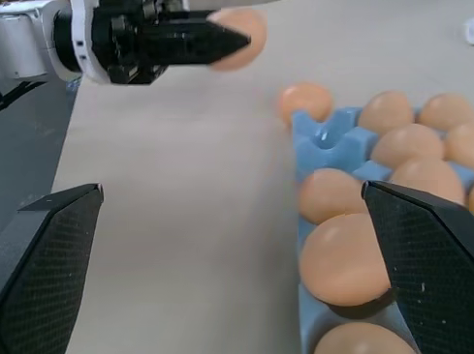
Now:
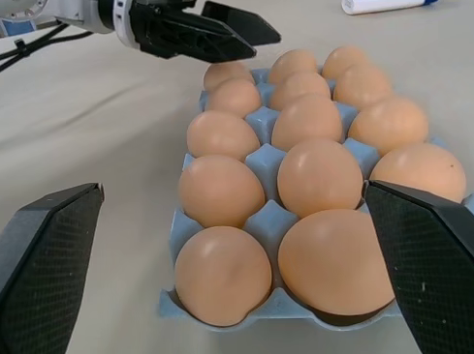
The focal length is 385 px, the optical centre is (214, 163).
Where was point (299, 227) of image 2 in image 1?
[361, 329]
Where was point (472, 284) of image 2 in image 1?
on the gripper
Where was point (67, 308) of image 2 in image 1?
on the gripper
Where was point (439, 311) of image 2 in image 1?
on the gripper
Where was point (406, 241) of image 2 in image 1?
on the gripper
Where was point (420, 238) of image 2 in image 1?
on the gripper
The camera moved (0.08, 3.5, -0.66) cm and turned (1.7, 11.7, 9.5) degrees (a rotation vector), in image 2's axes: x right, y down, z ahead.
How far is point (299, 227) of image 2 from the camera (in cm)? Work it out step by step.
Match in image 1: (361, 329)
Lens distortion: small
Without the rotation = (361, 329) rotated by (-1.7, -11.7, -9.5) degrees = (302, 313)
Parallax in y = 313 - 227 = 86 px
Pixels from centre = 313 - 163 = 150 px
Depth = (focal length · move down - pixels from centre · move ahead) / parallax = (385 · 3.5 - 150 · (-0.66)) / 86 = (1347.5 - (-99)) / 86 = 1446.5 / 86 = 16.8 cm
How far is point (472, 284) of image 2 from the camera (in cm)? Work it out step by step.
Match in image 1: it moves with the camera, so can't triangulate
Estimated depth ≈ 6.2 cm
